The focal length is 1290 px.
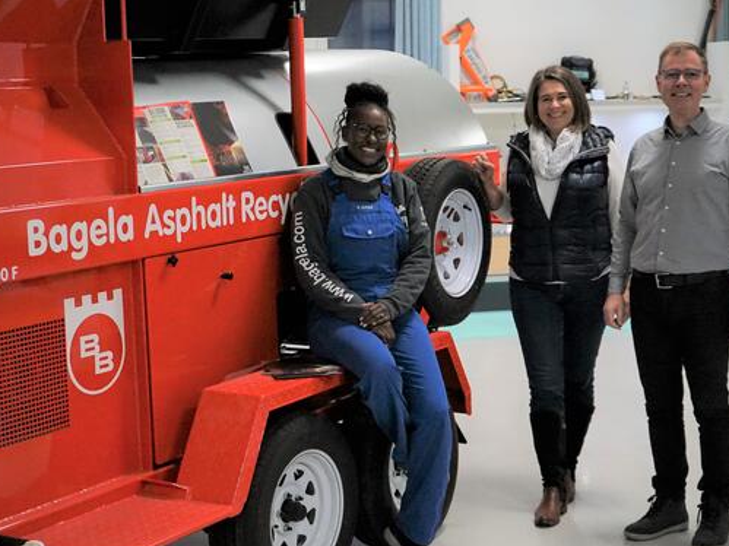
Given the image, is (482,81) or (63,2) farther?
(482,81)

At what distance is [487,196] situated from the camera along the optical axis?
472 centimetres

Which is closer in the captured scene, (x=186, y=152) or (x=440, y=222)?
(x=186, y=152)

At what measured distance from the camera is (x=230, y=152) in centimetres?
400

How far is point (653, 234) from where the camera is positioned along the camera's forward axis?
4.24m

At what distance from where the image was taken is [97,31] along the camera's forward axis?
11.7 ft

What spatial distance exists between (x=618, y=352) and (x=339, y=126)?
3594 mm

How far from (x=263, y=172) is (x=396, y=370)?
2.46 feet

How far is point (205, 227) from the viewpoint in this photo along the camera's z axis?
12.4ft

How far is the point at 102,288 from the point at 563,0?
7277 millimetres

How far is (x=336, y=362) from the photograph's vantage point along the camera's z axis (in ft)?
13.1

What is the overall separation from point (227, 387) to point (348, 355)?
40cm

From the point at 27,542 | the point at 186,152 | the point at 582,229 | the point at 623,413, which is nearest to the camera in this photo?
the point at 27,542

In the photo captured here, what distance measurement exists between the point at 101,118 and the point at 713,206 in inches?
76.9

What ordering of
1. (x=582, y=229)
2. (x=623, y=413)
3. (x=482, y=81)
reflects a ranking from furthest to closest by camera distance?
(x=482, y=81) > (x=623, y=413) > (x=582, y=229)

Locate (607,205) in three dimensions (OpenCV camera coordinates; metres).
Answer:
(0.86, -0.24, 4.58)

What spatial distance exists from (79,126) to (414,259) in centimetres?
118

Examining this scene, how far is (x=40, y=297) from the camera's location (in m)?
3.29

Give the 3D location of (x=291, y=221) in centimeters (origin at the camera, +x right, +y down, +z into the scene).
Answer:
(-23, -17, 410)

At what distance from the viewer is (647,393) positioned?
442 centimetres

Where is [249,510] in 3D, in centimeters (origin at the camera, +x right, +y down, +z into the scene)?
(-32, 67, 360)

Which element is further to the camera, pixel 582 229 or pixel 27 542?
pixel 582 229

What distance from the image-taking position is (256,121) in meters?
4.20
